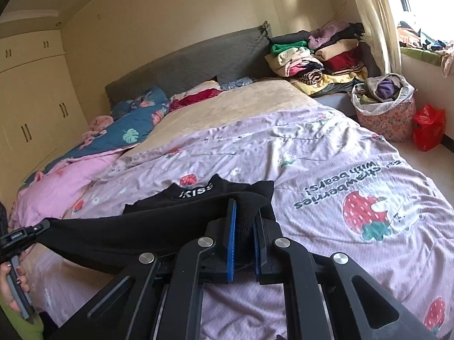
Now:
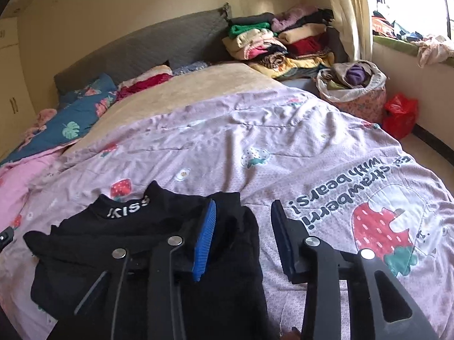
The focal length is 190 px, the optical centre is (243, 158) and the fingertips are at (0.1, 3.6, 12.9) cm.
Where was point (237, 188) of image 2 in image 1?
[273, 178]
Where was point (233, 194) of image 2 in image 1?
[270, 182]
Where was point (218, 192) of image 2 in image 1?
[260, 181]
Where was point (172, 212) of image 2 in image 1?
[228, 192]
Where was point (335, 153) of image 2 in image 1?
[342, 158]
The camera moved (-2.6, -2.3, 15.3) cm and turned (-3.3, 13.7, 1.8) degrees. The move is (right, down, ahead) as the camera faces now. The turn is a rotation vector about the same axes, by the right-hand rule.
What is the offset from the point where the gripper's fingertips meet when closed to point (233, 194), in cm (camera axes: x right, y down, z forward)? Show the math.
In image 1: (270, 182)
Lens distortion: too large to triangulate
Estimated depth: about 25.6 cm
Right of the camera: about -1.4 cm
Down from the camera: about 5.0 cm
From the fingertips = (right, down, depth) - fingertips = (-1.4, 5.0, 25.6) - (0.1, 3.6, 12.9) = (-1.5, 1.4, 12.7) cm
Would the fingertips close on that exact spot? no
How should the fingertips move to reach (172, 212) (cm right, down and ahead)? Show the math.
In image 1: (228, 192)
Lens distortion: too large to triangulate
Estimated depth: about 25.5 cm
Right of the camera: about -10.3 cm
Down from the camera: about 8.0 cm
From the fingertips = (right, down, depth) - fingertips = (-10.3, 8.0, 25.5) - (0.1, 3.6, 12.9) = (-10.4, 4.4, 12.6) cm
Would the fingertips close on that exact spot? no
